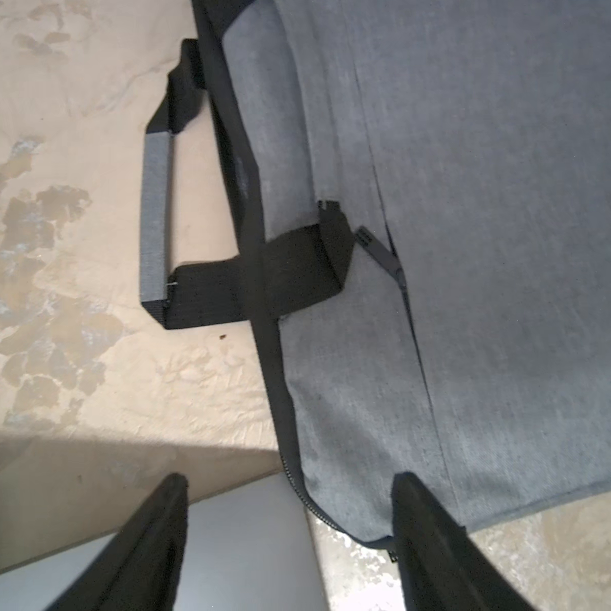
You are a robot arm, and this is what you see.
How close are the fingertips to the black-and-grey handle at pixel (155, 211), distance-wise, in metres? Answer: 0.181 metres.
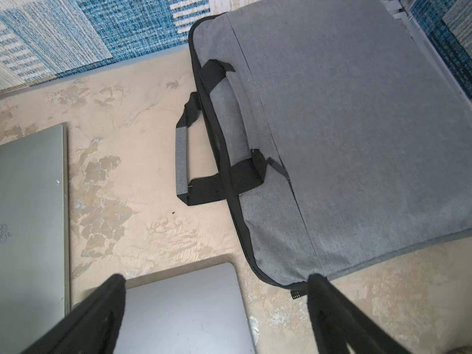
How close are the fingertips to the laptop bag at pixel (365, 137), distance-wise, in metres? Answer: 0.260 metres.
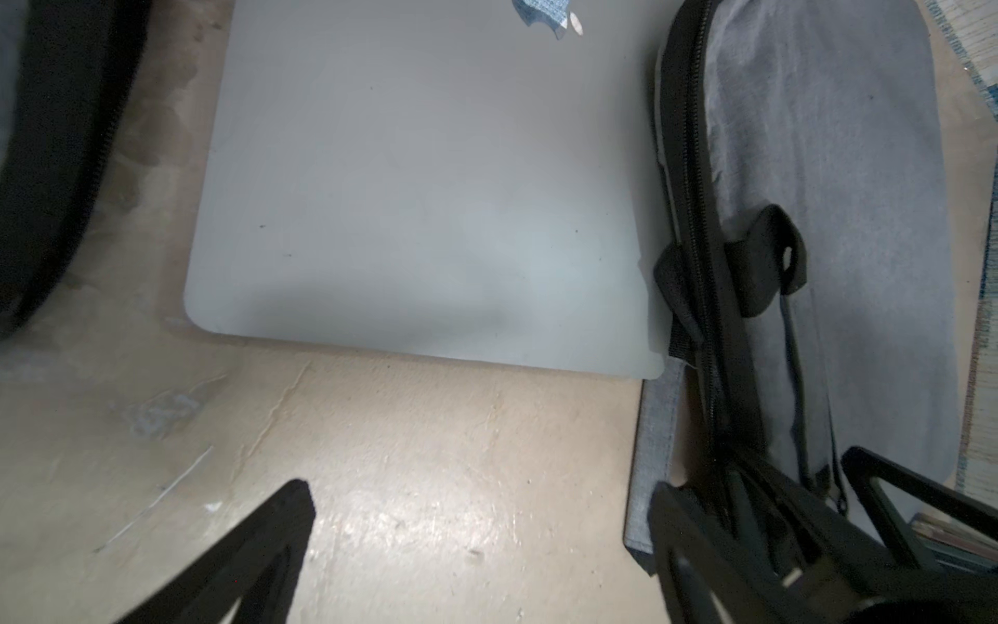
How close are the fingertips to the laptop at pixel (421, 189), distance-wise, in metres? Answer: 0.102 metres.
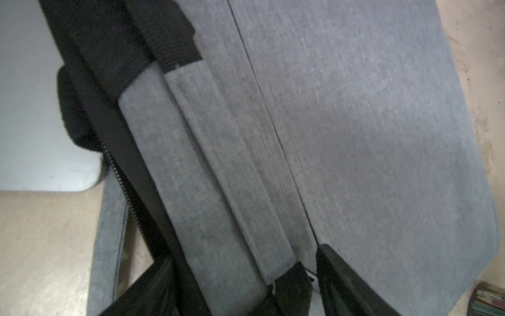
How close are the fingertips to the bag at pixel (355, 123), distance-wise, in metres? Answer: 0.109 metres.
